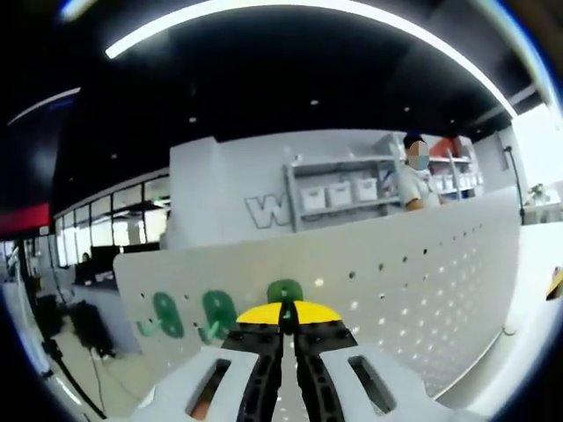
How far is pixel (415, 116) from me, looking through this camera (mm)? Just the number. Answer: 2376
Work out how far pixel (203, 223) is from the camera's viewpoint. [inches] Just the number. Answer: 91.1
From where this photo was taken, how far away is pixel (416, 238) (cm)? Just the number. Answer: 13.2
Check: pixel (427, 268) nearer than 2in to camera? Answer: no
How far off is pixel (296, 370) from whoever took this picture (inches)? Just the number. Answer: 4.8
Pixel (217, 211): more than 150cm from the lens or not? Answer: yes
